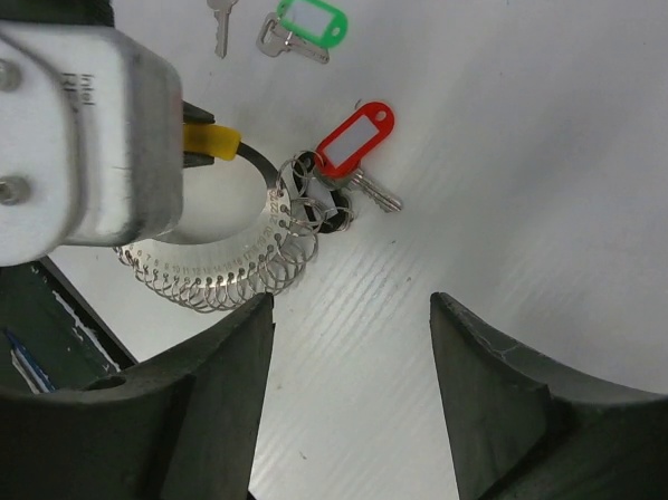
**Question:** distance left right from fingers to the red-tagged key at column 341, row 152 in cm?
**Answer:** Left by 0.6 centimeters

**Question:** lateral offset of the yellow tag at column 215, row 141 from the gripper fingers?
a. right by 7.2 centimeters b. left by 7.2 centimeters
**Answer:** b. left by 7.2 centimeters

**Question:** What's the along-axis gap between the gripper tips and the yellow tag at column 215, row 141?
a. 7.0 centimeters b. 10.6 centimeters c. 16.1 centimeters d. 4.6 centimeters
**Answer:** b. 10.6 centimeters

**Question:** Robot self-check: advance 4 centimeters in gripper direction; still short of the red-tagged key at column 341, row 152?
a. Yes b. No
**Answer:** a. Yes

